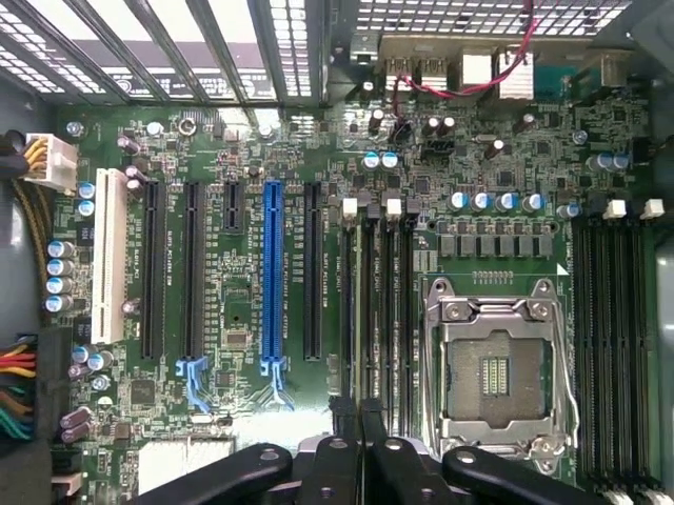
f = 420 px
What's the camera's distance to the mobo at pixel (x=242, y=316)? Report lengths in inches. 8.5
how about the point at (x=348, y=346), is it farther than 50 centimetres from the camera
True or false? False
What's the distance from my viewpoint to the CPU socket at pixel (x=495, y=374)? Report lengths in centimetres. 21.5
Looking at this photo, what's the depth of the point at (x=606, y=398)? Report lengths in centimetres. 21.7
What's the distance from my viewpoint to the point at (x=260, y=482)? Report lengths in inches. 3.3
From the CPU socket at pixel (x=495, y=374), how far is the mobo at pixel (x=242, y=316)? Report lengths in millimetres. 135
